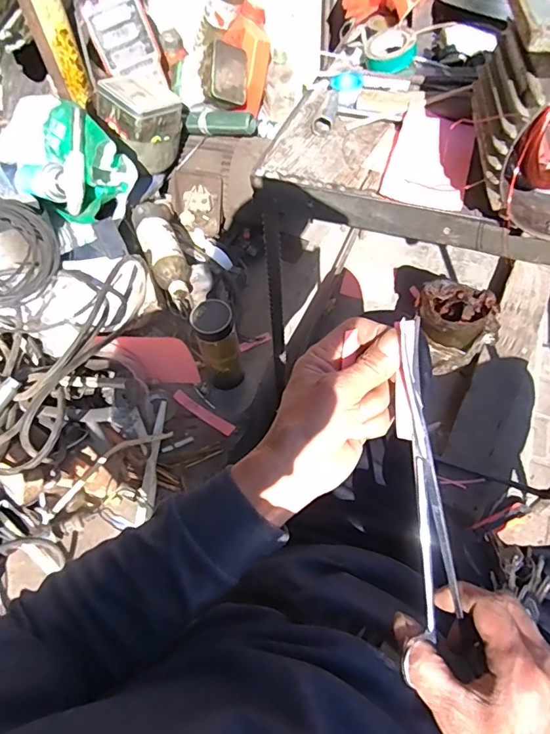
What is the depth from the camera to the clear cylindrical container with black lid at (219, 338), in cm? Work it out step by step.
Opposite edges: (208, 299), (225, 390)
Physical size parallel to the image plane ≈ 15.4 cm
Size in the image = √((225 - 208)² + (390 - 299)²) = 93 px
Focal length ≈ 470 px
Distance from the camera = focal length · physical size / size in the image = 470 · 15.4 / 93 = 77.8 cm
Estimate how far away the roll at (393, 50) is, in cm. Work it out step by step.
Opposite edges: (363, 50), (416, 49)
Physical size parallel to the image plane ≈ 6.7 cm
Size in the image = √((416 - 363)² + (50 - 49)²) = 53 px
Distance from the camera = focal length · physical size / size in the image = 470 · 6.7 / 53 = 59.4 cm
